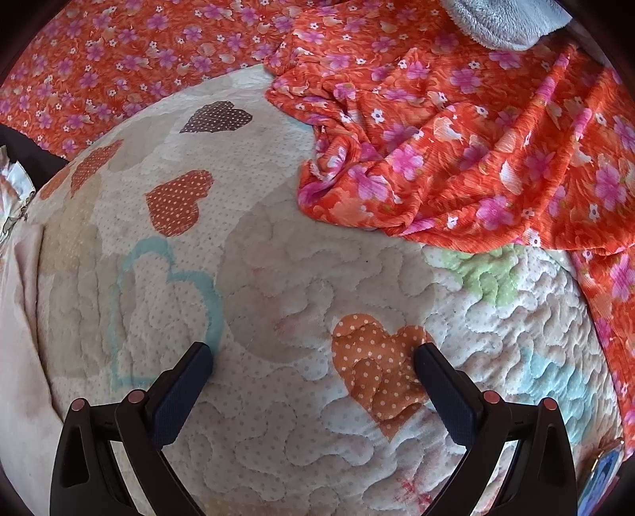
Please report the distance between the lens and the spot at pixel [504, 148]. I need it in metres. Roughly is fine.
about 0.11 metres
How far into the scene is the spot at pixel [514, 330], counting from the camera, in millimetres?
about 104 millimetres
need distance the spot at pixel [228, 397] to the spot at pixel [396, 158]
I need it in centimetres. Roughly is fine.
about 17 centimetres
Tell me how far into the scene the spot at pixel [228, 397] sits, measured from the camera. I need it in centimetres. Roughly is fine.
about 10 centimetres
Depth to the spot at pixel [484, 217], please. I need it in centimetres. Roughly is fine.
about 13 centimetres
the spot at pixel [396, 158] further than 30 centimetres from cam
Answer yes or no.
no
